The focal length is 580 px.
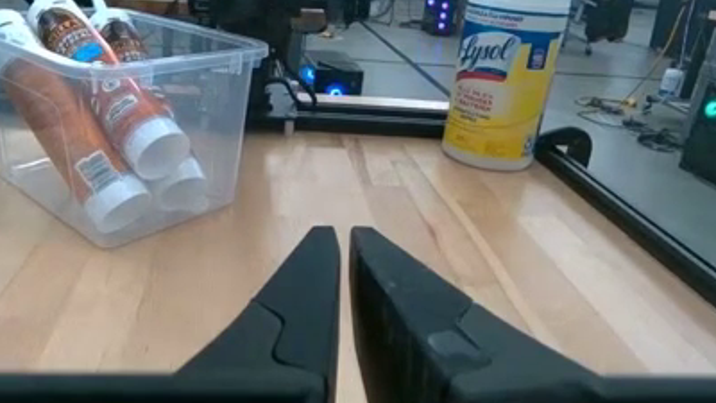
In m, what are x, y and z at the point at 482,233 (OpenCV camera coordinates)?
(0.109, 0.028, 0.546)

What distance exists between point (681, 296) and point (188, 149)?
0.404 metres

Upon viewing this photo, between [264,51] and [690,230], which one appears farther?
[690,230]

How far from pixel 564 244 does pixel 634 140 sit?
9.757ft

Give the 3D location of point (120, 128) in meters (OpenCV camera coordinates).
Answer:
(-0.172, -0.053, 0.399)

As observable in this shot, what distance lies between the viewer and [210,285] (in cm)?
41.0

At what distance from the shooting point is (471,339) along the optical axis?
0.069m

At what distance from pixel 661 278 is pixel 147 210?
42.4cm

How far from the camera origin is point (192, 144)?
1.490ft

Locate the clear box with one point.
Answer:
(215, 111)

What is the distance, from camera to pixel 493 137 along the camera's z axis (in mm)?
667

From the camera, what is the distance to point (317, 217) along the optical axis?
0.527m

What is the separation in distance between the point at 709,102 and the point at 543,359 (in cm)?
310.4

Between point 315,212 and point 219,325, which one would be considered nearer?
point 219,325

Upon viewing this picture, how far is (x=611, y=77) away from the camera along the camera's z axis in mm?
3983

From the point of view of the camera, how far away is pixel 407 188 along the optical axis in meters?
0.611

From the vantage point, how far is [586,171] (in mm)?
686

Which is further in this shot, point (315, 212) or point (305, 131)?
point (305, 131)
